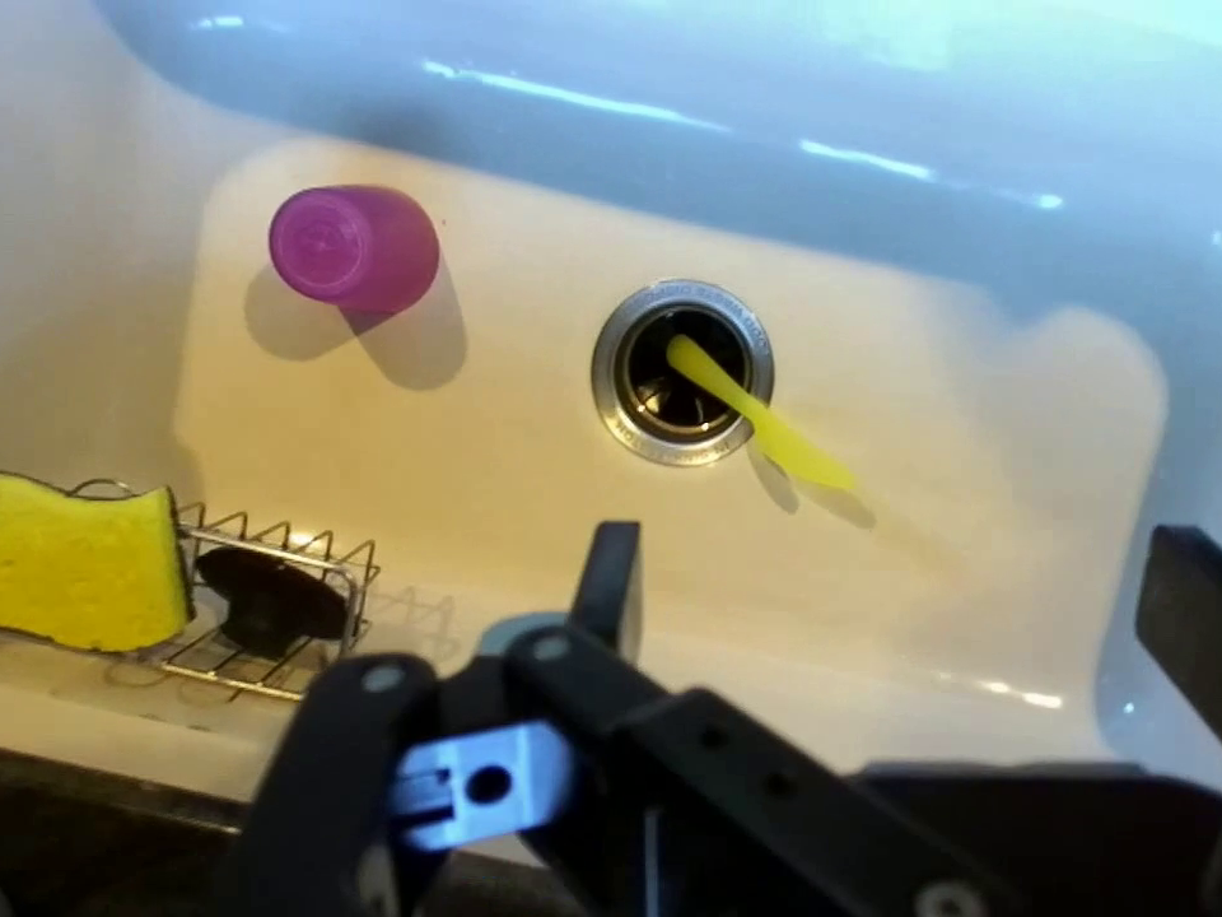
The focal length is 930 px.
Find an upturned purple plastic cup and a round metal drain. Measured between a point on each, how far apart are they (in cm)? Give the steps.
Upturned purple plastic cup: pixel (351, 247), depth ≈ 47.7 cm
Round metal drain: pixel (609, 371), depth ≈ 57.9 cm
Gap in the image plane ≈ 13.1 cm
Depth gap = 57.9 - 47.7 = 10.2 cm
Straight-line distance = sqrt(gap in the image plane^2 + depth gap^2) = sqrt(13.1^2 + 10.2^2) = 16.6 cm
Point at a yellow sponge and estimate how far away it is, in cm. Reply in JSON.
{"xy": [43, 559], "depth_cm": 42.3}
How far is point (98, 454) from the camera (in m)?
0.549
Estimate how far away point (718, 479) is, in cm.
58.6
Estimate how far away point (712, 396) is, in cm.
58.4
